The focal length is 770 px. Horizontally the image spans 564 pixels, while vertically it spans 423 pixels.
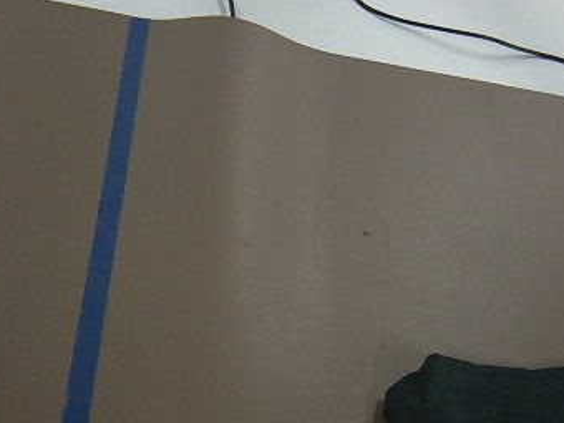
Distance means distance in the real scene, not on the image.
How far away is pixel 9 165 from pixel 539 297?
25.7 centimetres

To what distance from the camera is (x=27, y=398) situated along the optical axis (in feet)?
0.961

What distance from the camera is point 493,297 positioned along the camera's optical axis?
1.203 ft

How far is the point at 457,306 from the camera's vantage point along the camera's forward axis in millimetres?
360

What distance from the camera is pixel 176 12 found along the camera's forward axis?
0.578m

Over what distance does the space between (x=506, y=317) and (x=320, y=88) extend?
15.4 centimetres

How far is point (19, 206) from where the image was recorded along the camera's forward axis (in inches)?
13.31

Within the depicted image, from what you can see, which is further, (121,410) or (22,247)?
(22,247)

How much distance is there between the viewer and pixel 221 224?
1.165ft

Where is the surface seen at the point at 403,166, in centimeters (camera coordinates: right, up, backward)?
(6.3, 2.3, -40.0)

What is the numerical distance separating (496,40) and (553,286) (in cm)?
31.9

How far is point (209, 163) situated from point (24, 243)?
0.094 meters

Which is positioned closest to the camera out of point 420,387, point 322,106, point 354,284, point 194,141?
point 420,387

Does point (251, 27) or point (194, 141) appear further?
point (251, 27)

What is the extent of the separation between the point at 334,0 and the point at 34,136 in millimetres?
333

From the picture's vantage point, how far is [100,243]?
1.105 ft

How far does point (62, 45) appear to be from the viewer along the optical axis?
394 mm

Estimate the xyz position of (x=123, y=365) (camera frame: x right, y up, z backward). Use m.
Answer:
(-0.064, -0.062, -0.308)

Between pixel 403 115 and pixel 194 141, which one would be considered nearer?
pixel 194 141

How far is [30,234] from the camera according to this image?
1.088 feet

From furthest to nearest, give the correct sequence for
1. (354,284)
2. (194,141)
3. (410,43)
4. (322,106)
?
(410,43)
(322,106)
(194,141)
(354,284)

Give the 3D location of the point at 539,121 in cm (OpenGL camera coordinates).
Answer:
(14.7, 5.1, -44.1)

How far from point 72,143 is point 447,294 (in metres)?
0.189
